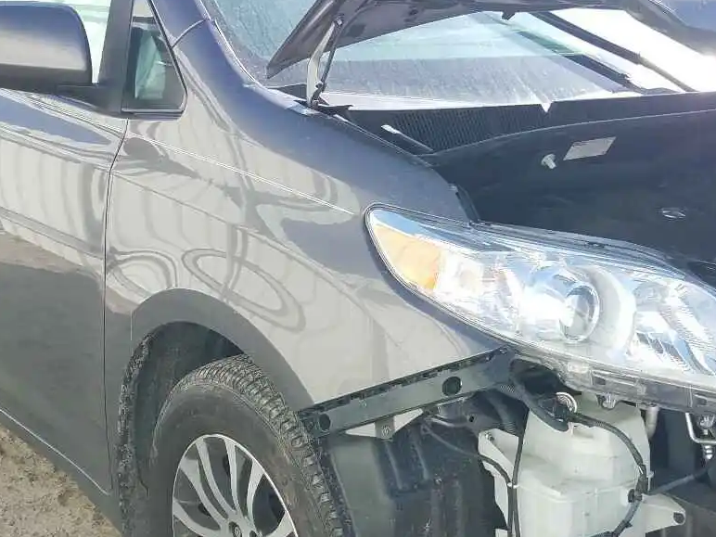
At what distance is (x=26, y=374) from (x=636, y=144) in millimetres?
1766

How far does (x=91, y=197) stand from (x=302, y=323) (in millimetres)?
813

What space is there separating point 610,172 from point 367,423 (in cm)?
96

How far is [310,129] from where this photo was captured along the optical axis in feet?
6.98

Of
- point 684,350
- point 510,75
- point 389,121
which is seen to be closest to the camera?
point 684,350

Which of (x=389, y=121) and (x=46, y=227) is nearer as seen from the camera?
(x=389, y=121)

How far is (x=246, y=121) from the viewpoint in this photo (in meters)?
2.22

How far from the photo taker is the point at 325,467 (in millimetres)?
2031

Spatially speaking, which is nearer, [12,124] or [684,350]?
[684,350]

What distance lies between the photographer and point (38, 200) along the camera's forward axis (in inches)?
111

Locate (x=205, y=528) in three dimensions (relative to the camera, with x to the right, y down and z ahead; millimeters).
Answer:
(-334, 572, 2422)

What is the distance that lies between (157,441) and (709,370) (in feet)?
4.18

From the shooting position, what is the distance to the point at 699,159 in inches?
104

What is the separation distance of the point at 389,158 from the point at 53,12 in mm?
892

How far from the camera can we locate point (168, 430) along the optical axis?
2.42 meters

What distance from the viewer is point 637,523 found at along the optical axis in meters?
1.92

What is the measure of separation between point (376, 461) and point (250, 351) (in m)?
0.36

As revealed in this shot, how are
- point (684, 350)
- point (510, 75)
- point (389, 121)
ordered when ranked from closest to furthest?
point (684, 350)
point (389, 121)
point (510, 75)

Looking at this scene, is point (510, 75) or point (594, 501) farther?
point (510, 75)

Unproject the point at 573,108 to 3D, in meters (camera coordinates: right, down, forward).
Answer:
(0.49, -0.36, 2.47)

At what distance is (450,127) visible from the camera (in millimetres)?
2258

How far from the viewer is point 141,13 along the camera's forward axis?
254 centimetres

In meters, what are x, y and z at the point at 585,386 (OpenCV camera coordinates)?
(0.37, 0.19, 1.75)
